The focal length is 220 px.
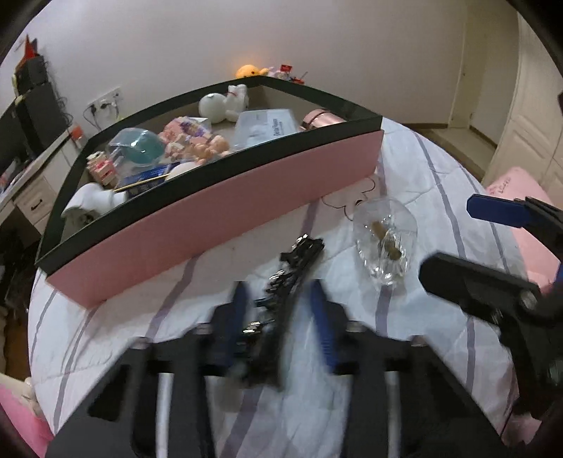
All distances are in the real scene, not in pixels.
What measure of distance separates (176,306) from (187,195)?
65 mm

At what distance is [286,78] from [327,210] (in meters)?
1.321

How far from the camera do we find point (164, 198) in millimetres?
101

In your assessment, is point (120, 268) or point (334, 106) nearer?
point (120, 268)

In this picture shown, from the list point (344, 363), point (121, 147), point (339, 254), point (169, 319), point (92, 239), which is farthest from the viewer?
point (121, 147)

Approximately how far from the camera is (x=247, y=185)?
122 millimetres

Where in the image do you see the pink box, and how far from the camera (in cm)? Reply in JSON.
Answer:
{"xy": [217, 225], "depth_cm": 13.1}

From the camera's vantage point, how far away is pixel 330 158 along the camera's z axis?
0.459ft

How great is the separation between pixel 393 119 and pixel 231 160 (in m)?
2.255

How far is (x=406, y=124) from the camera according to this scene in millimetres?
1789

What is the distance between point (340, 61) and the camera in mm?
1160

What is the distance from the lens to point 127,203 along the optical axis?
3.56 inches

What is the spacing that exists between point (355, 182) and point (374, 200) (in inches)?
1.40

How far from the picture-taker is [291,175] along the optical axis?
0.134 m

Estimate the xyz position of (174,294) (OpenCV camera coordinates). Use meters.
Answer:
(-0.063, 0.038, 0.120)

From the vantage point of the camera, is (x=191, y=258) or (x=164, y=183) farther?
(x=191, y=258)

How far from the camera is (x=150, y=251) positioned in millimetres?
115

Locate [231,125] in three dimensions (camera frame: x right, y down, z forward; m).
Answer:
(-0.061, -0.142, 0.260)

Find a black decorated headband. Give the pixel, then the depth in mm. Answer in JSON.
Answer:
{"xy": [295, 267], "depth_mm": 120}
